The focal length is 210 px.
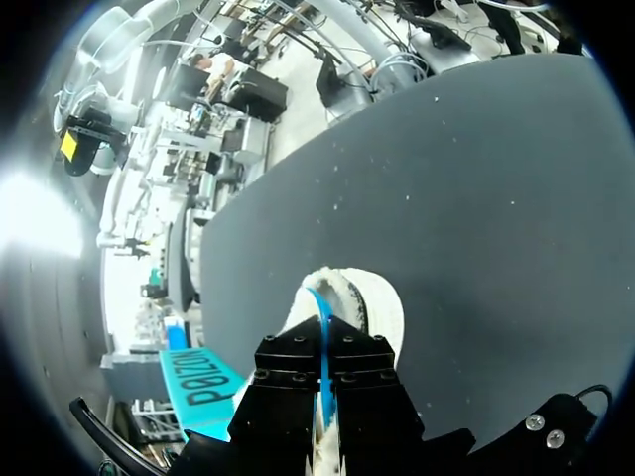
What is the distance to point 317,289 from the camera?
0.132 m

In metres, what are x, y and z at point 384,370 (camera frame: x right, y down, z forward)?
(0.025, 0.052, 0.072)

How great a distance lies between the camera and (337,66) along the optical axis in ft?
2.768

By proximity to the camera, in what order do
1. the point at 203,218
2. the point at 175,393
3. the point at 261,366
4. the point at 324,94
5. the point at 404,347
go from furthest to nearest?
1. the point at 203,218
2. the point at 324,94
3. the point at 175,393
4. the point at 404,347
5. the point at 261,366

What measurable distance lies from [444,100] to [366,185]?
112 millimetres

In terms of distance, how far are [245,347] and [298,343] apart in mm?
301

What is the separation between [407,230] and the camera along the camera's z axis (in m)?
0.151

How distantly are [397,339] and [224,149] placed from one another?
191.8 cm

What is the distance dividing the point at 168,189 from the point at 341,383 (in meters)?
3.923

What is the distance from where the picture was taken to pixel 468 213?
0.388ft

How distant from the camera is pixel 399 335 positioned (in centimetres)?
13.8

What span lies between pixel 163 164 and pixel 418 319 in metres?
3.794

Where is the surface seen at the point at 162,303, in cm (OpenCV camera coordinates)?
(-368.4, 139.1, 362.2)

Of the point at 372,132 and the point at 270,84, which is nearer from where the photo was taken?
the point at 372,132

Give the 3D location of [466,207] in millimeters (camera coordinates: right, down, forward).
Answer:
(100, -25, 119)

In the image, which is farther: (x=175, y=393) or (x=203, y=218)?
(x=203, y=218)

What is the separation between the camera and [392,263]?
0.158 m

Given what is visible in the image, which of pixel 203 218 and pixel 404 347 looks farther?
pixel 203 218

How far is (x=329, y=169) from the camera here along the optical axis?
0.711 feet

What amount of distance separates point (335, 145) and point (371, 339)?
0.199 meters

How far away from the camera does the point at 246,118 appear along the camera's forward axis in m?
1.670

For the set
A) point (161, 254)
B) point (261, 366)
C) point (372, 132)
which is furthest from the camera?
point (161, 254)

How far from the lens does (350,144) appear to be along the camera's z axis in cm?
19.9
